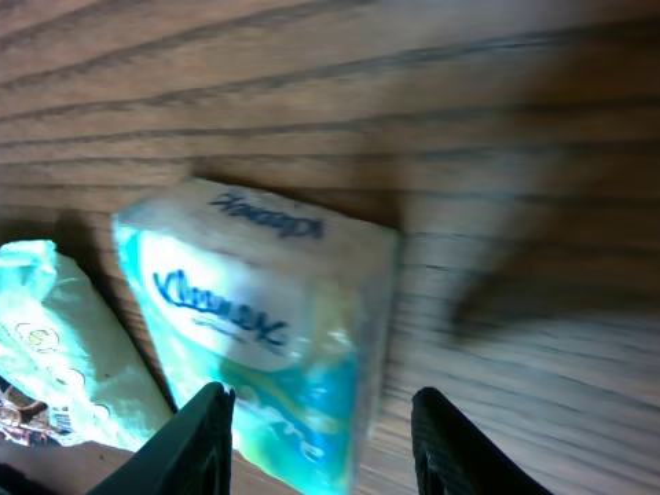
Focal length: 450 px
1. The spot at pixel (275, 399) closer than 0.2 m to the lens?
Yes.
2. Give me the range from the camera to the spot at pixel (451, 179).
7.8 cm.
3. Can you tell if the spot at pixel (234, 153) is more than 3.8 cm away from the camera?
Yes.
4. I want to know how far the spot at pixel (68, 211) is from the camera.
13.9 cm.
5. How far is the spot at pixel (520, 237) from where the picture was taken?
7.9 cm.
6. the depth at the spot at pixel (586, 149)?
6.6 cm.
